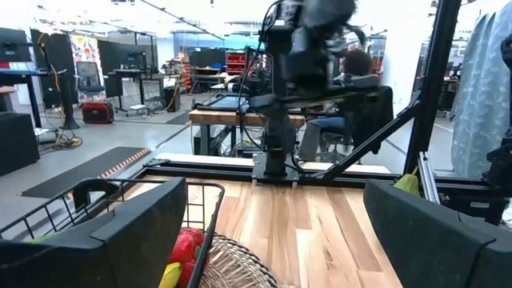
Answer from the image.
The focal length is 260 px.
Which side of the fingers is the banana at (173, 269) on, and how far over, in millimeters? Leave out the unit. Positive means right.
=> -116
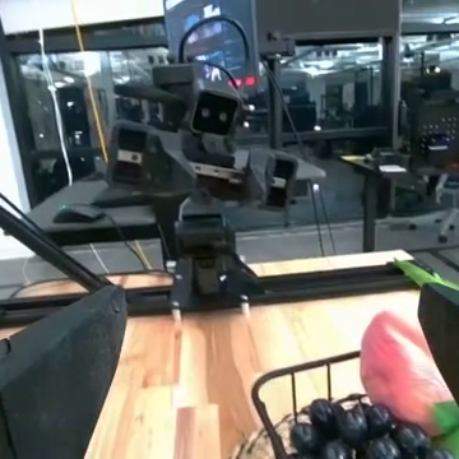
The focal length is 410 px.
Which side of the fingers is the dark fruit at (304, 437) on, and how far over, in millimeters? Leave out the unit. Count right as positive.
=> +26
